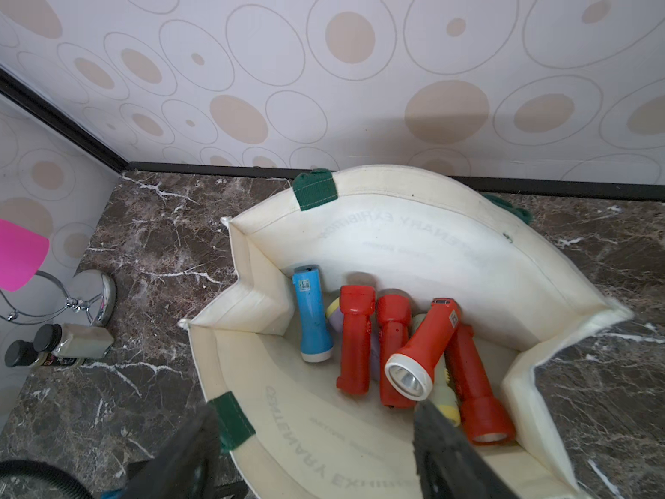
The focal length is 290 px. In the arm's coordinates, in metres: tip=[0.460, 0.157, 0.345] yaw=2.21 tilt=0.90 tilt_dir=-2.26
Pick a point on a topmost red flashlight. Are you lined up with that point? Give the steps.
Topmost red flashlight: at (423, 353)
Going straight down, the gripper lands at: (384, 397)
Gap right in the picture ≈ 0.045 m
Gap up in the picture ≈ 0.040 m
Picture right, in the arm's axes = (cos(yaw), sin(yaw)) = (cos(2.21), sin(2.21)) = (-0.597, 0.803)
Picture up, in the arm's axes = (-sin(yaw), cos(yaw)) = (-0.803, -0.597)
Move = gap right * picture right + gap up * picture up = 0.045 * (-0.597, 0.803) + 0.040 * (-0.803, -0.597) = (-0.059, 0.012) m
Goal = tip + move = (0.460, 0.157) + (-0.059, 0.012) = (0.401, 0.169) m
Distance to move = sqrt((-0.059)^2 + 0.012^2) = 0.060 m
Lined up (within 0.02 m)? 0.060 >= 0.02, so no
